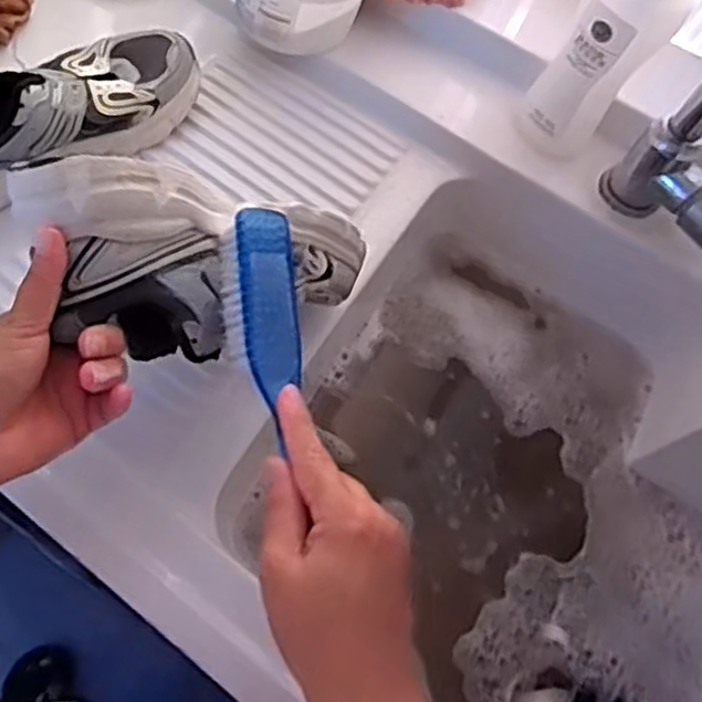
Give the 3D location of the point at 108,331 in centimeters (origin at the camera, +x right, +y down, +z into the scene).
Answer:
(-12.7, -1.1, 39.6)

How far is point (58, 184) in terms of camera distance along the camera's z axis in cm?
36.4

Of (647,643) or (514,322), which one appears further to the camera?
(514,322)

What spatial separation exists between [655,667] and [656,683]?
1.0cm

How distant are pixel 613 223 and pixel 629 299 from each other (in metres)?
0.08

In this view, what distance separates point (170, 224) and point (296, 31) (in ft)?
0.92

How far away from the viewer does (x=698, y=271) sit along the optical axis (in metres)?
0.66

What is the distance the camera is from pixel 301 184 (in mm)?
626

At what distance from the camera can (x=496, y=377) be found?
0.68 m

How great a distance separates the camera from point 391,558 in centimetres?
38.3

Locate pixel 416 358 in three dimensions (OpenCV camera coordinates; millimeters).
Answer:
(51, 1, 669)

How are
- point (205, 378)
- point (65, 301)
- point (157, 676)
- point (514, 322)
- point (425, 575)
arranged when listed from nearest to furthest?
1. point (65, 301)
2. point (205, 378)
3. point (425, 575)
4. point (514, 322)
5. point (157, 676)

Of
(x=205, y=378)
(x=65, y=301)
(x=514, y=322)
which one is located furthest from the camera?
(x=514, y=322)

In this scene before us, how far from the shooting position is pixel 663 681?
0.63m

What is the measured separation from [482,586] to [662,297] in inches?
10.86

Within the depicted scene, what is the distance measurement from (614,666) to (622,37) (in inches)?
17.31

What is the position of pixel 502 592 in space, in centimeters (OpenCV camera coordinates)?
(10.4, 16.7, 62.5)

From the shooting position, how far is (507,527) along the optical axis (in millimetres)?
640

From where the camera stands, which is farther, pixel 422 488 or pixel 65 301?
pixel 422 488

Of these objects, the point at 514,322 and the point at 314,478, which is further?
the point at 514,322

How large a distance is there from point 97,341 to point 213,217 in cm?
9.8

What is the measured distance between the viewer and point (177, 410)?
540 mm

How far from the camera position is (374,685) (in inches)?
14.65
